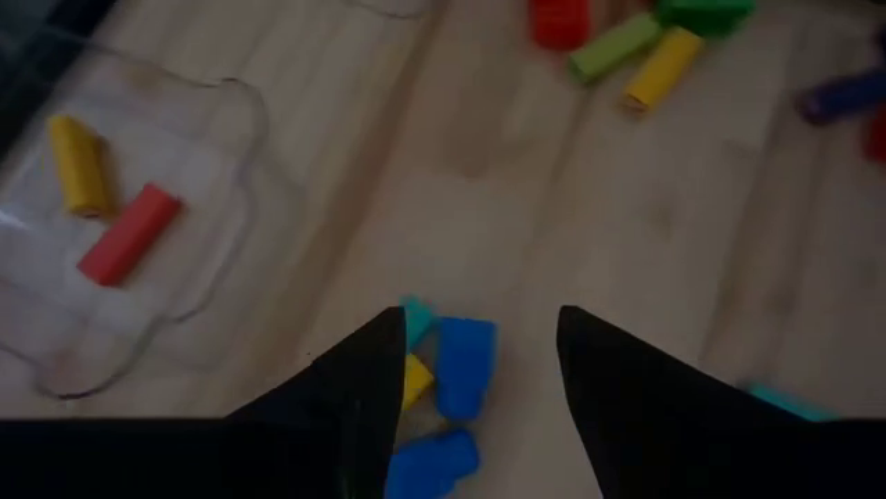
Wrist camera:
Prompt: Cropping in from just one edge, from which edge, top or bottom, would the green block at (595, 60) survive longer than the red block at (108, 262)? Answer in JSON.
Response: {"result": "bottom"}

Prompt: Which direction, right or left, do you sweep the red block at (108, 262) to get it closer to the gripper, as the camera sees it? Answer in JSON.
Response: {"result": "right"}

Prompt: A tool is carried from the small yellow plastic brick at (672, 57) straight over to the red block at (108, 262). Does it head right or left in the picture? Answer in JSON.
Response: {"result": "left"}

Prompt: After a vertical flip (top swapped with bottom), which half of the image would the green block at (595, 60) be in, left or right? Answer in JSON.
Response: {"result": "right"}

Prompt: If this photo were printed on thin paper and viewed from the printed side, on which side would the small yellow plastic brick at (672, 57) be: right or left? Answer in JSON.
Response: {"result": "right"}

